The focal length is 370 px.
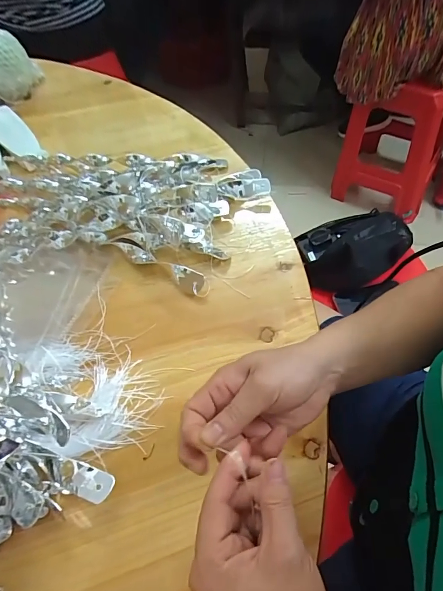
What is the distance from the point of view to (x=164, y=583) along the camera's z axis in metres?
0.283

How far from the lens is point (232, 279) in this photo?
17.83 inches

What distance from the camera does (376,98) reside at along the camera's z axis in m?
1.215

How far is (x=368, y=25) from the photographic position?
3.715 feet

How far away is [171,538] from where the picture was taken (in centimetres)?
30.1

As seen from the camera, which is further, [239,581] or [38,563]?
[38,563]

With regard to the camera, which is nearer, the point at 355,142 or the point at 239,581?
the point at 239,581

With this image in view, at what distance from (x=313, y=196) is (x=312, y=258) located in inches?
35.14

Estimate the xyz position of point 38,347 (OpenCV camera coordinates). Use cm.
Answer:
(-18.8, 6.2, 42.5)

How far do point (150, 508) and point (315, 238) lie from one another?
58.9 cm

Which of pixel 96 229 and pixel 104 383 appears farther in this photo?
pixel 96 229

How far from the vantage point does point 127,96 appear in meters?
0.715

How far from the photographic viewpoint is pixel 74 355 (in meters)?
0.418

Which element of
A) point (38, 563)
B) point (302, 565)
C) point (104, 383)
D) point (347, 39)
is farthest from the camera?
point (347, 39)

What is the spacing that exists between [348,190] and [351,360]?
4.424ft

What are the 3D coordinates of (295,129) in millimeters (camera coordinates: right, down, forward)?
(374, -754, 1826)

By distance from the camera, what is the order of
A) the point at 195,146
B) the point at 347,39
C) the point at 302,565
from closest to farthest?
the point at 302,565 < the point at 195,146 < the point at 347,39

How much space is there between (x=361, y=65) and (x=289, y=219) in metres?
0.571

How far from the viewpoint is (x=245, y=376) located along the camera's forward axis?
0.266 metres

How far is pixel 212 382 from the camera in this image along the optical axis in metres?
0.274

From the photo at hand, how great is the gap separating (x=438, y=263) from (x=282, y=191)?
2.268ft

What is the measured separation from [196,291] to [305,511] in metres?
0.258

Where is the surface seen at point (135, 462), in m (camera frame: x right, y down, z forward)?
(-0.077, 0.159, 0.343)
